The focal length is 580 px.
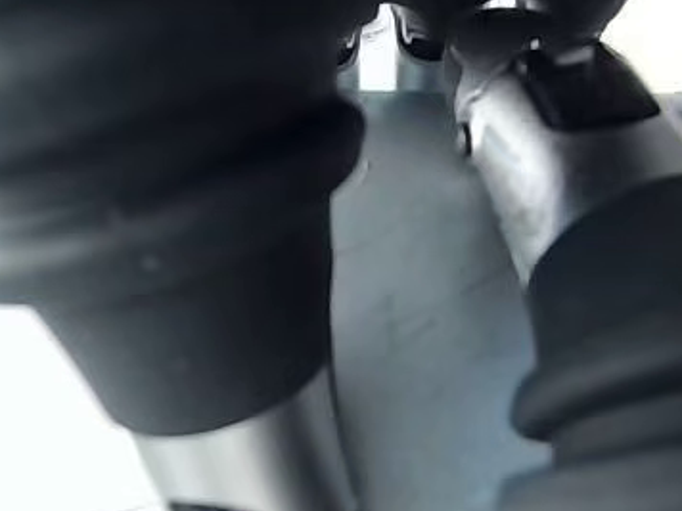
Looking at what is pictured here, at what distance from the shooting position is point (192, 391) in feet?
0.198

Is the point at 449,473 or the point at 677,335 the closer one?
the point at 677,335

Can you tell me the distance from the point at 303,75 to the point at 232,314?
0.078 feet

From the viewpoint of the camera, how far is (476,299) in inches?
3.27

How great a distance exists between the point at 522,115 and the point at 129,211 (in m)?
0.052

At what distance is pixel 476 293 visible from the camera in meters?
0.083

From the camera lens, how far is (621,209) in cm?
6.8

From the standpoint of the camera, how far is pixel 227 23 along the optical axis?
4.9 centimetres

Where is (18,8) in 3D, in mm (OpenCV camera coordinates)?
(-25, -19, 45)

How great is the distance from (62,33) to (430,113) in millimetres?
62

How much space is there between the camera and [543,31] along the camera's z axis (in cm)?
8.0

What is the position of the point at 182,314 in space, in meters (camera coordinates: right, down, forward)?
(-0.015, 0.006, 0.056)

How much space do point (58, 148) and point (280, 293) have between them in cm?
2.4

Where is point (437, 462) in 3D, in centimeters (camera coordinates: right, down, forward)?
(1.4, 3.0, 8.2)

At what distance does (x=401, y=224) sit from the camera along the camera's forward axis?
0.284 ft

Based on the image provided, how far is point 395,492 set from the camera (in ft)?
0.270

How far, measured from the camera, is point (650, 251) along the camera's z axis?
0.064m

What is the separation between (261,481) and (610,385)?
39mm

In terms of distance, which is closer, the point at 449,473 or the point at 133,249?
the point at 133,249

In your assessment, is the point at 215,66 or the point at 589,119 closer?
the point at 215,66

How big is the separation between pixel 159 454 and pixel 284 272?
0.086 feet
